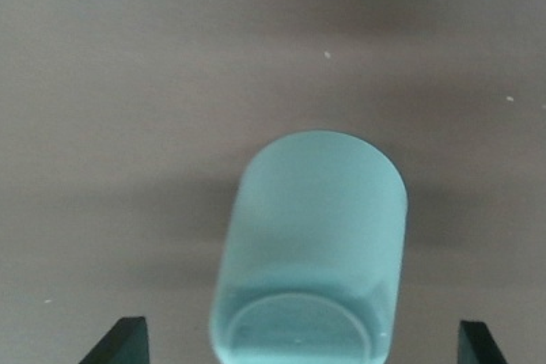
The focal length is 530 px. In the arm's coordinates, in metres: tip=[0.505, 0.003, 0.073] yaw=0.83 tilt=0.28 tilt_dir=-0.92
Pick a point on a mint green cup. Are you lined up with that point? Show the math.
Mint green cup: pixel (308, 269)
Spot straight below the gripper: (308, 333)
Error right in the picture ≈ 0.001 m
Error up in the picture ≈ 0.027 m
Picture right, in the arm's axes = (cos(yaw), sin(yaw)) = (cos(0.83), sin(0.83)) = (0.675, 0.738)
Picture up, in the arm's axes = (-sin(yaw), cos(yaw)) = (-0.738, 0.675)
Move = error right * picture right + error up * picture up = 0.001 * (0.675, 0.738) + 0.027 * (-0.738, 0.675) = (-0.019, 0.019) m
New position = tip + move = (0.505, 0.003) + (-0.019, 0.019) = (0.486, 0.022) m
Distance to move = sqrt((-0.019)^2 + 0.019^2) = 0.027 m
Lined up (within 0.02 m)? 0.027 >= 0.02, so no
